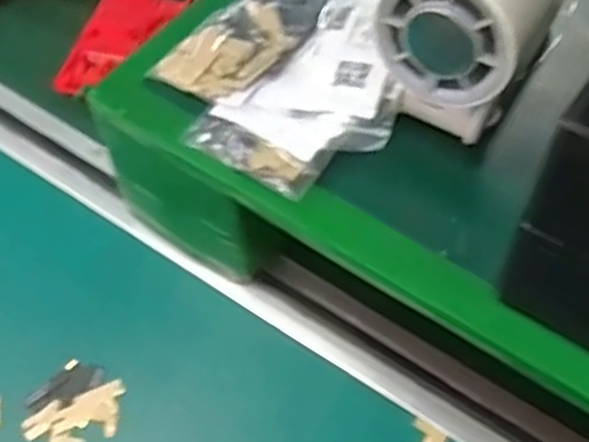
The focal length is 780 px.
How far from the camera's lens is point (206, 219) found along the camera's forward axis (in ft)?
1.33

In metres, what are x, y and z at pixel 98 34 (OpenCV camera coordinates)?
(-0.137, -0.130, 0.553)

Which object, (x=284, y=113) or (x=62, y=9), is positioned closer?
(x=284, y=113)

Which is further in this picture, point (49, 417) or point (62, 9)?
point (62, 9)

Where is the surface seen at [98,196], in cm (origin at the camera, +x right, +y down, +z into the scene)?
(-12.2, -1.5, 48.8)

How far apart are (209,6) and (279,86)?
0.08 metres

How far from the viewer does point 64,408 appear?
1.343ft

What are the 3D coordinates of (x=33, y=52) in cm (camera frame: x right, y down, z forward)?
(-19.2, -12.4, 58.1)

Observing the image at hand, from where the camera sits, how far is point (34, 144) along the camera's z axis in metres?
0.53

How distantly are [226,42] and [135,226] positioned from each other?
14.2 cm

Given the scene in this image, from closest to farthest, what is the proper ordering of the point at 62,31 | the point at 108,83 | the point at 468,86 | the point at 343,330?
the point at 468,86 → the point at 108,83 → the point at 343,330 → the point at 62,31

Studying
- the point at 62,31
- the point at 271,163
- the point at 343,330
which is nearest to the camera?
the point at 271,163

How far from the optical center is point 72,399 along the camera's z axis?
0.41 metres

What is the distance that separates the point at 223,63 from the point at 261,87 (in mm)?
25

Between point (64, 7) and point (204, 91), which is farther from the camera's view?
point (64, 7)

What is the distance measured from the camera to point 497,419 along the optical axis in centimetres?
41.4

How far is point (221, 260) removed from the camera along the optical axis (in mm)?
433

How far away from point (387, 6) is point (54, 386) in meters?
0.26

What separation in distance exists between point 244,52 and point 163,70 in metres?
0.04

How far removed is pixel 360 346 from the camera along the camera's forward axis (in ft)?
1.46

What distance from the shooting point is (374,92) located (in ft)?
1.18

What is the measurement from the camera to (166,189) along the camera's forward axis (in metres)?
0.41

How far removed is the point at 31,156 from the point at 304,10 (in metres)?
0.23
